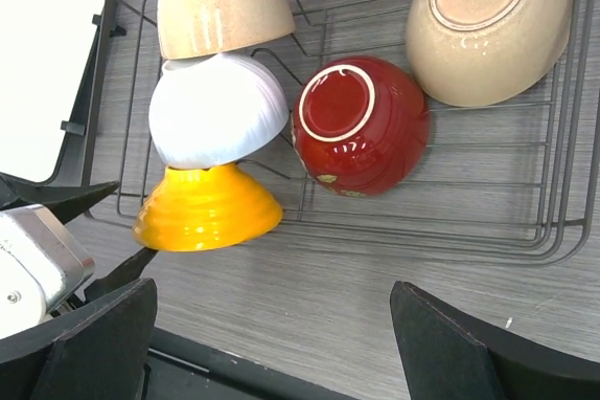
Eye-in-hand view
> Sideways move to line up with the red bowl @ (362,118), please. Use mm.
Right by 61 mm
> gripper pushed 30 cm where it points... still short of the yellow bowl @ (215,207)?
Nope
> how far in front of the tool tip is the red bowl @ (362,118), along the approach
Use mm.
About 172 mm
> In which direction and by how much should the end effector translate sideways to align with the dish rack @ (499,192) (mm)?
Right by 176 mm
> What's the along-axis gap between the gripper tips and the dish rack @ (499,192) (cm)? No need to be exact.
About 16 cm
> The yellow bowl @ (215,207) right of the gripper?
Nope
